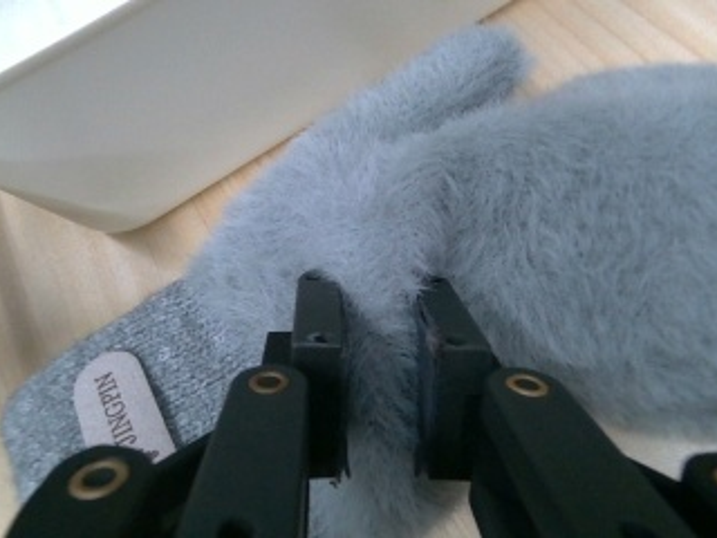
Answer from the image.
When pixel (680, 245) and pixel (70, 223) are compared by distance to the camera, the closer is pixel (680, 245).
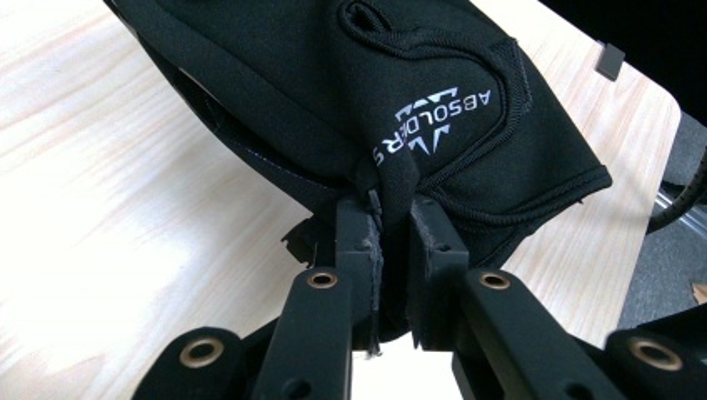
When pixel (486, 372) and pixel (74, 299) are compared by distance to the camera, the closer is pixel (486, 372).
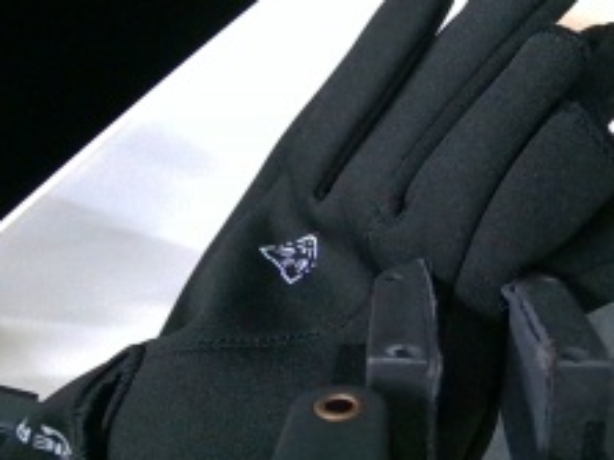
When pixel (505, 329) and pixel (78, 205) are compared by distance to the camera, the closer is pixel (505, 329).
